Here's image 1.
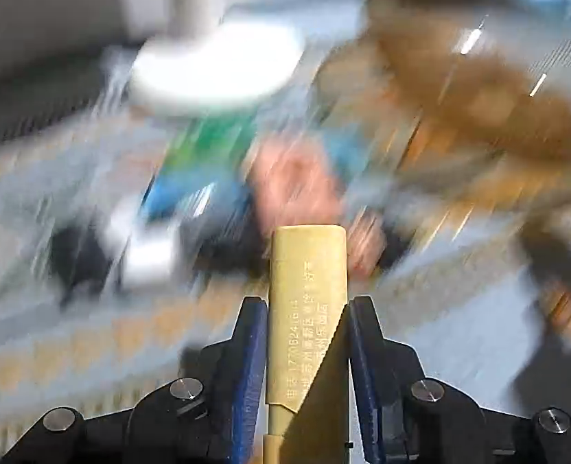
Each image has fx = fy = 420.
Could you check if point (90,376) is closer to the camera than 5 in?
No
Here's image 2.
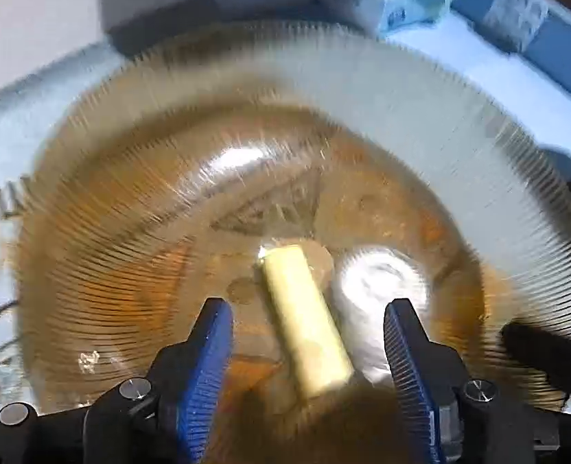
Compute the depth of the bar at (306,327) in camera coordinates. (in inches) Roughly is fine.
Approximately 8 in
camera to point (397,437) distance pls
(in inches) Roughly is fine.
Approximately 7 in
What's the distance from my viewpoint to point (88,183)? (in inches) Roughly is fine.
Approximately 8 in
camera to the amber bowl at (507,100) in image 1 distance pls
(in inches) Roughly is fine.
Approximately 13 in
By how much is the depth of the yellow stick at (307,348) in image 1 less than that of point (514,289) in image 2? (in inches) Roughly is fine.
4 in
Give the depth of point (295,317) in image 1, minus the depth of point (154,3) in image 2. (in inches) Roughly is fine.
-7 in
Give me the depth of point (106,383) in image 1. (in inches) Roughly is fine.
Approximately 8 in
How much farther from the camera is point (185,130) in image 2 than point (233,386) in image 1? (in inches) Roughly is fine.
6 in
